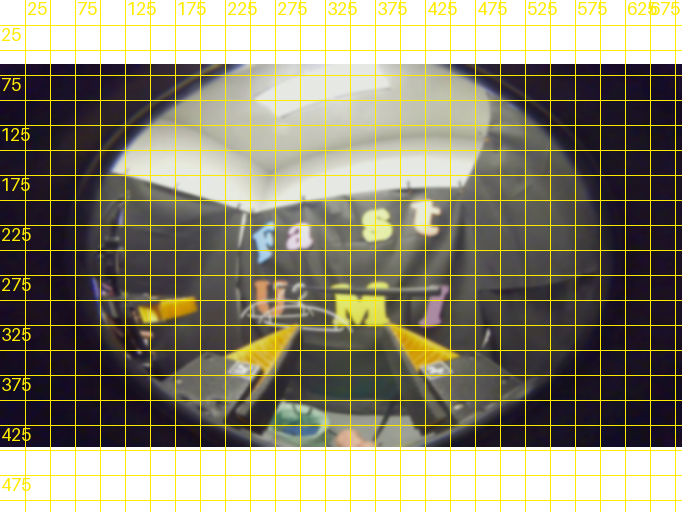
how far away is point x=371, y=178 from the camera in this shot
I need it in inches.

~41.1 in

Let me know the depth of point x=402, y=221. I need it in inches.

~32.1 in

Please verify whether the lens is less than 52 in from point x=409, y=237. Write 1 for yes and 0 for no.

1

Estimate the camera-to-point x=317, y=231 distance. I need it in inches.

~36.7 in

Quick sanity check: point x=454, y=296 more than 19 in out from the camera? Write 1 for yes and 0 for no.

1

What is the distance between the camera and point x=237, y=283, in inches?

~36.0 in

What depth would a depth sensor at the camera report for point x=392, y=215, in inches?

~32.8 in

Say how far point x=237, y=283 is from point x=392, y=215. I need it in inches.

~40.0 in

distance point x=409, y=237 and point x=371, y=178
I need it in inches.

~23.3 in

